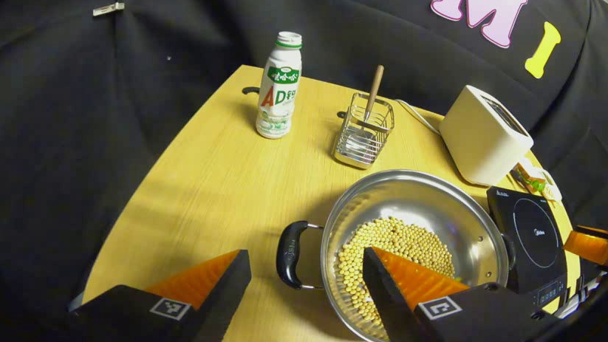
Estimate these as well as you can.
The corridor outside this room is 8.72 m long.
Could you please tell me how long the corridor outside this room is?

The corridor is 8.72 m long.

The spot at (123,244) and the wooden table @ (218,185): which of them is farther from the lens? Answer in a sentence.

I think the wooden table @ (218,185).

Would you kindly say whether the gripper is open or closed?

The gripper is open.

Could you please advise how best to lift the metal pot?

Hold it level by its handles.

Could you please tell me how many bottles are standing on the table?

There is one bottle on the table.

